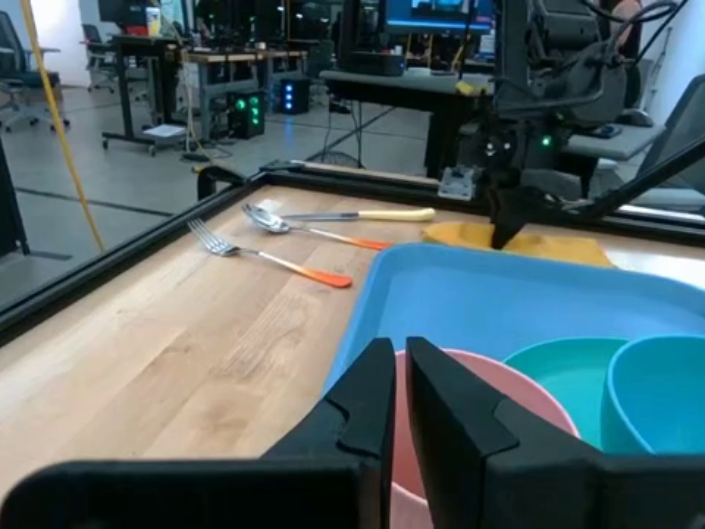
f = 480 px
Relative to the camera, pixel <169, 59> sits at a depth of 11.4 feet.
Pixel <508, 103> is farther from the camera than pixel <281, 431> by 0.6 feet.
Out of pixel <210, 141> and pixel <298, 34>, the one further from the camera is pixel <298, 34>.
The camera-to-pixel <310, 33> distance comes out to 14.5 feet.
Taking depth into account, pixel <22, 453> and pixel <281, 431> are 0.5 feet apart.
